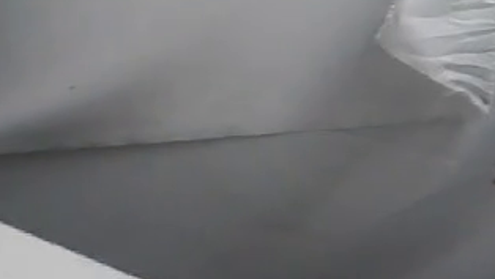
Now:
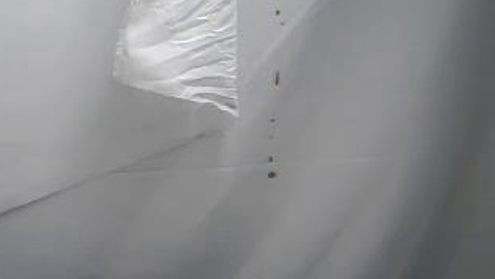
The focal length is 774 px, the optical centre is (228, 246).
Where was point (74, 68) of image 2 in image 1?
[337, 17]
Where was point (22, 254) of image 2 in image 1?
[227, 182]
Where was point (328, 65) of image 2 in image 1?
out of view
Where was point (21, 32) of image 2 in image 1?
out of view
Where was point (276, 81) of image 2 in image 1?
out of view
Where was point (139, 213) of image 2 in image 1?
[350, 179]
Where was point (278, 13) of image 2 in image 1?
out of view
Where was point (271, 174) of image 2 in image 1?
out of view
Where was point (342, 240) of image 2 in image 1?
out of view
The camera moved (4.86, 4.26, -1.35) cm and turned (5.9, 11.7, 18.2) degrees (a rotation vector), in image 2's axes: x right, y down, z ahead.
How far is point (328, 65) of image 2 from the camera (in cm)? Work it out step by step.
Match in image 1: out of view, so can't triangulate
Depth ≈ 89.9 cm
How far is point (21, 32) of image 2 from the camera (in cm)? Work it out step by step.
Match in image 1: out of view, so can't triangulate
Depth ≈ 86.2 cm
